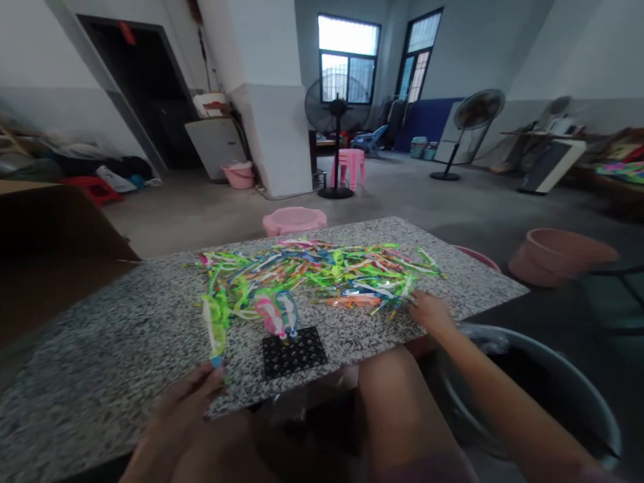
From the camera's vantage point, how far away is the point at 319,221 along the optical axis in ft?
3.69

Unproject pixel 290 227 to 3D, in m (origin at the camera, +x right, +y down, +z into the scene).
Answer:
(-0.152, -0.091, 1.067)

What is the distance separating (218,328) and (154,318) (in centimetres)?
26.7

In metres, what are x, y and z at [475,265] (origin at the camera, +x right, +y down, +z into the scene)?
(0.493, 0.102, 0.650)

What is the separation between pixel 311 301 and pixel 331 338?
12.6 cm

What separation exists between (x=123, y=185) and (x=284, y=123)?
200.7 centimetres

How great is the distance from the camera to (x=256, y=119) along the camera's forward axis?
1934 mm

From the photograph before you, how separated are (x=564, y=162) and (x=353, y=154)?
2.27 meters

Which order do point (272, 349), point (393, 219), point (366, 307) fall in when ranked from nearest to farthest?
point (272, 349), point (366, 307), point (393, 219)

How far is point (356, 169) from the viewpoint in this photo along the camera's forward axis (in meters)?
2.65

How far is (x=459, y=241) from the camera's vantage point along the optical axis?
165.8 cm

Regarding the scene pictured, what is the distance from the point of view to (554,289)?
1.13 m

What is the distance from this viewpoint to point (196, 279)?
25.23 inches

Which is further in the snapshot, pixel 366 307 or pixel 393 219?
pixel 393 219

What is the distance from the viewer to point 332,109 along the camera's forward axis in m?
1.85

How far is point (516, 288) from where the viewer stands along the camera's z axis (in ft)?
1.83

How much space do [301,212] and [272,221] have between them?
0.585 feet

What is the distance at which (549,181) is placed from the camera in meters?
2.43

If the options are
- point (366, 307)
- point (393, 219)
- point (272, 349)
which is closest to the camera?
point (272, 349)

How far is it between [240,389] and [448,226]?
2056 millimetres

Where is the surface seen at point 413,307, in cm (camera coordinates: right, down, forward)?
(20.3, 19.5, 45.5)
